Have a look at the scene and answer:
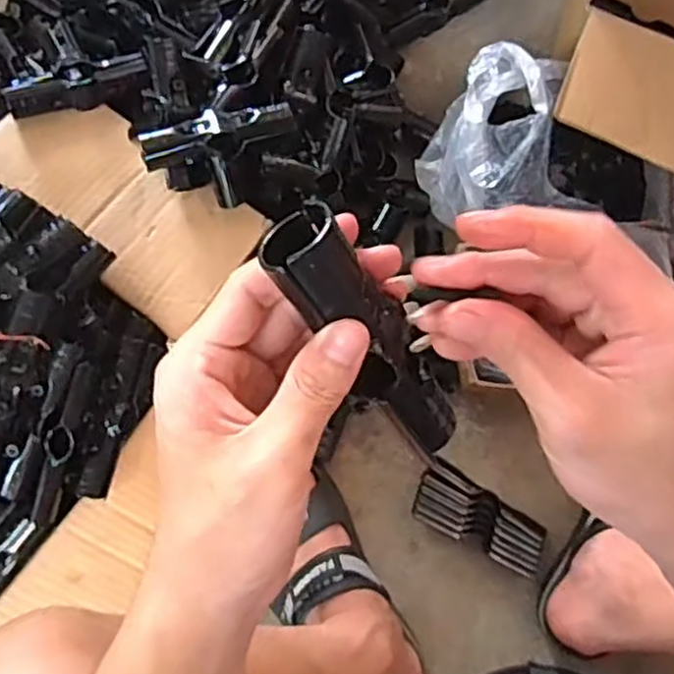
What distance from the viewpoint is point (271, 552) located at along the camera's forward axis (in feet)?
0.901

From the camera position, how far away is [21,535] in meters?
0.628

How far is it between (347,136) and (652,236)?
31.1 centimetres

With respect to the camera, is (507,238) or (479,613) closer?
(507,238)

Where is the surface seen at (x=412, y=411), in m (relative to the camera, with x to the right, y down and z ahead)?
(0.032, 0.031, 0.318)

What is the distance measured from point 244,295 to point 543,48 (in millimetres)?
694

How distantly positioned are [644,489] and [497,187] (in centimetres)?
46.8

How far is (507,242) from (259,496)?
0.403 feet

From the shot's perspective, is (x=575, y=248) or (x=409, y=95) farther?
(x=409, y=95)

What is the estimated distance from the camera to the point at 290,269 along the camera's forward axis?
0.256m

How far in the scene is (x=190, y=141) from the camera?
2.030 feet

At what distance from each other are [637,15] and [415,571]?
2.262ft

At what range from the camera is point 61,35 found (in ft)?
2.287

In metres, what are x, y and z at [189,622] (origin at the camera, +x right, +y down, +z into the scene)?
(-0.052, 0.100, 0.277)

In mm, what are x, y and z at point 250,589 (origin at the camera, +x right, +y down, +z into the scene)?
(-31, 91, 280)

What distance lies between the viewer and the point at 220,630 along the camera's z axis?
285mm

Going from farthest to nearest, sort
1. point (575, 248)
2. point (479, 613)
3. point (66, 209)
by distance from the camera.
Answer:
1. point (479, 613)
2. point (66, 209)
3. point (575, 248)

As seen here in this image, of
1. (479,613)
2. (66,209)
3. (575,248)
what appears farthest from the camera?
(479,613)

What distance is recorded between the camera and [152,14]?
720 mm

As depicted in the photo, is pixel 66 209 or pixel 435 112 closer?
pixel 66 209

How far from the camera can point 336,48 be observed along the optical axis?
78.6cm

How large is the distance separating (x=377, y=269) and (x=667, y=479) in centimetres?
13.1

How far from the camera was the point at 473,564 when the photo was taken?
753mm
